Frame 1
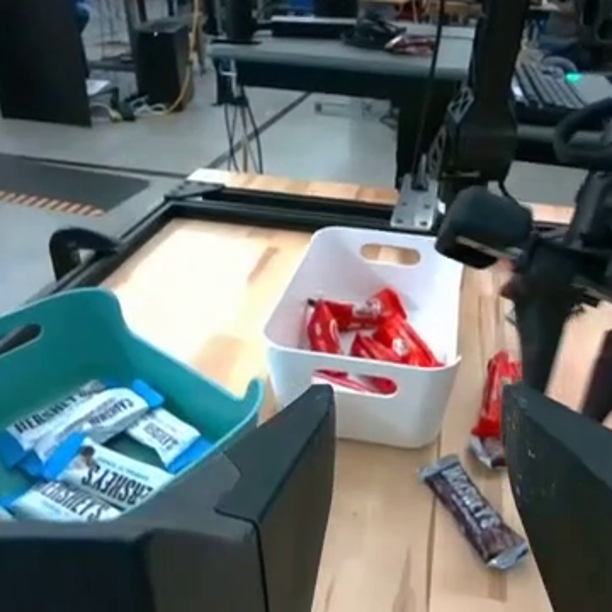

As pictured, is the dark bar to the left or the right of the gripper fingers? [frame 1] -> right
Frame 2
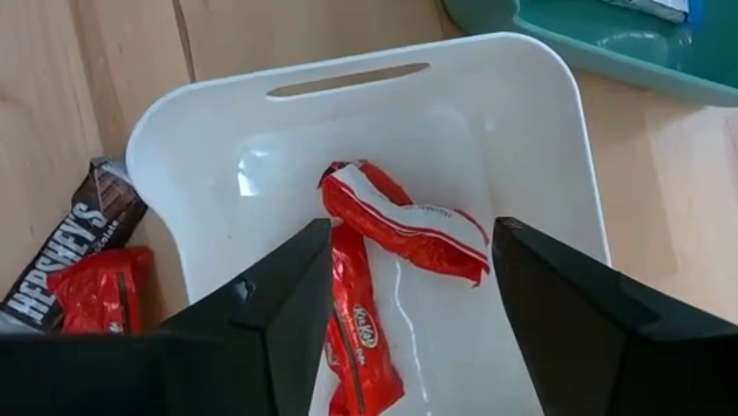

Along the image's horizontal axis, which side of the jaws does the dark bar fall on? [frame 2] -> left
